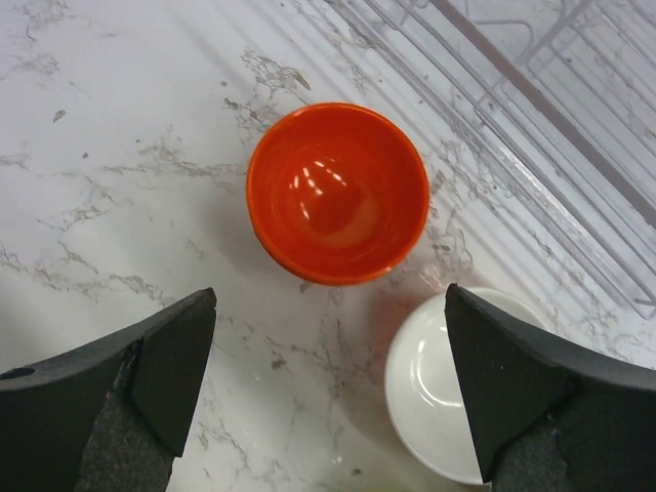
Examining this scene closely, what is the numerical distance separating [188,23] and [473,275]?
303 millimetres

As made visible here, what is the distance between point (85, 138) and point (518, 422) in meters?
0.335

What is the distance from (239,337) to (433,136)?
0.217 m

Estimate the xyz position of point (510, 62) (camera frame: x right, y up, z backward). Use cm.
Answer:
(15.1, 15.8, -34.0)

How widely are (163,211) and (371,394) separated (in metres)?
0.204

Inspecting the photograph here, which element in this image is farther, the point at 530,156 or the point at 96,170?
the point at 530,156

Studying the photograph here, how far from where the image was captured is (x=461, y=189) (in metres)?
0.320

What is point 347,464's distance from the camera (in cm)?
28.4

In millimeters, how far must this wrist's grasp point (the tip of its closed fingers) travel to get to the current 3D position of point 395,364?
119

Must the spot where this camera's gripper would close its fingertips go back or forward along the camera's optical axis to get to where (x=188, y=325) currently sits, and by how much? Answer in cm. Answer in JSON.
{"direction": "back", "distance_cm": 2.7}

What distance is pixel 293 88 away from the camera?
1.051 ft

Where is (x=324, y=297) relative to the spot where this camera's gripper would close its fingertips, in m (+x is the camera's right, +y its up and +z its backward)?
(-0.005, -0.019, -0.150)

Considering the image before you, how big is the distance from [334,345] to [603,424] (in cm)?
24.1

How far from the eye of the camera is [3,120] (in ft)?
0.977

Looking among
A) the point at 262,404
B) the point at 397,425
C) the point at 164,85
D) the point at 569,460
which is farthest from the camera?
the point at 164,85

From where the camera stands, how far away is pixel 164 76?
0.313 metres

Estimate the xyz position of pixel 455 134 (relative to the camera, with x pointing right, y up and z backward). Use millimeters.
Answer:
(99, 92, -326)

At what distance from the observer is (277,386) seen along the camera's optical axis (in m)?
0.288

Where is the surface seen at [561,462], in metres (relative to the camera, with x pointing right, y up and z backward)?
(0.043, -0.040, -0.074)

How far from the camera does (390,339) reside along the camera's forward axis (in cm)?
29.9

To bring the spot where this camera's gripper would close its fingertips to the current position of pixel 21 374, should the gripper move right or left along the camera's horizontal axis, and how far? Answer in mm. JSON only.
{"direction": "left", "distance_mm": 59}

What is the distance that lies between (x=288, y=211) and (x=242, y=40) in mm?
164

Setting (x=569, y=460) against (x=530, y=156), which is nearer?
(x=569, y=460)

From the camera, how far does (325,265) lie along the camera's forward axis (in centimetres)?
24.4

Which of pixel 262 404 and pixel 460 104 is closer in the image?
pixel 262 404

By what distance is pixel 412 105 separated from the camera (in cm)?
32.7

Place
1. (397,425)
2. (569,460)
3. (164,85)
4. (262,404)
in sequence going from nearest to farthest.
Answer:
1. (569,460)
2. (397,425)
3. (262,404)
4. (164,85)
